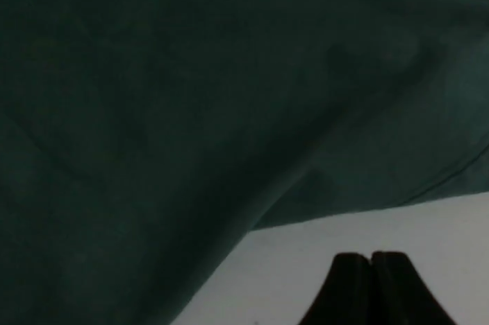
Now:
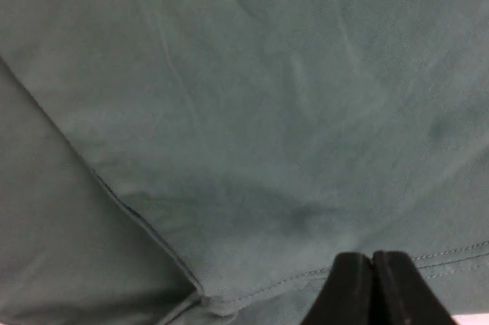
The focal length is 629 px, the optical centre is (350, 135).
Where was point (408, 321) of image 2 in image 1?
on the gripper
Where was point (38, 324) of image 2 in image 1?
out of view
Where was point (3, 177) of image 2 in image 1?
out of view
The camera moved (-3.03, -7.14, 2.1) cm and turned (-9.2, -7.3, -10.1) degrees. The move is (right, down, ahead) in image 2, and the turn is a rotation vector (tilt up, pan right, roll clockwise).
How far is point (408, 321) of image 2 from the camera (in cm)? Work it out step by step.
Match in image 1: it moves with the camera, so can't triangulate
Depth by eye ~ 8.8 cm
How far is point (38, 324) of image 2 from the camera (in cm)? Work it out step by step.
Match in image 1: out of view, so can't triangulate
Depth by eye ~ 22.9 cm
